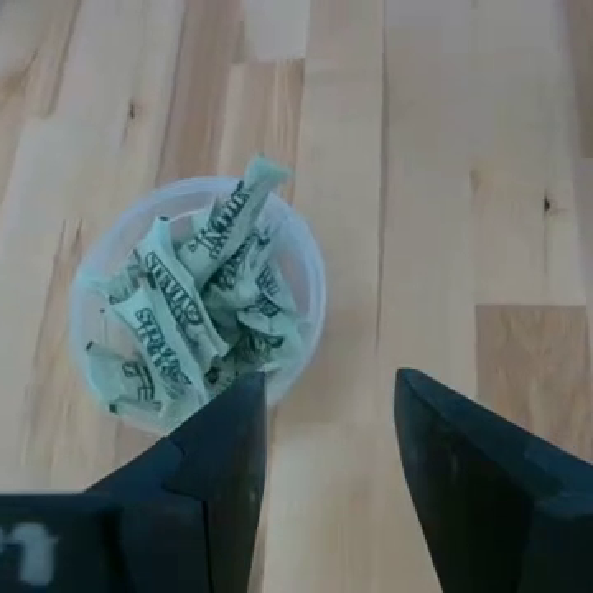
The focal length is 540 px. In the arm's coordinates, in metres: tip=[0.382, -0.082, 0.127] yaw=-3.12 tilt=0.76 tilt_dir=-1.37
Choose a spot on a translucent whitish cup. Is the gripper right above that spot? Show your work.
Translucent whitish cup: at (182, 198)
Going straight down, the gripper lands at: (362, 463)
Offset right in the image ≈ -0.069 m
Offset up in the image ≈ 0.105 m
Image right, in the arm's axes = (cos(yaw), sin(yaw)) = (cos(-3.12), sin(-3.12)) = (-1.000, -0.022)
Image up, in the arm's axes = (-sin(yaw), cos(yaw)) = (0.022, -1.000)
Move = offset right * image right + offset up * image up = -0.069 * (-1.000, -0.022) + 0.105 * (0.022, -1.000) = (0.071, -0.103) m
New position = tip + move = (0.382, -0.082) + (0.071, -0.103) = (0.453, -0.185) m
Distance to move = sqrt(0.071^2 + (-0.103)^2) = 0.125 m
Lined up (within 0.02 m)? 0.125 >= 0.02, so no
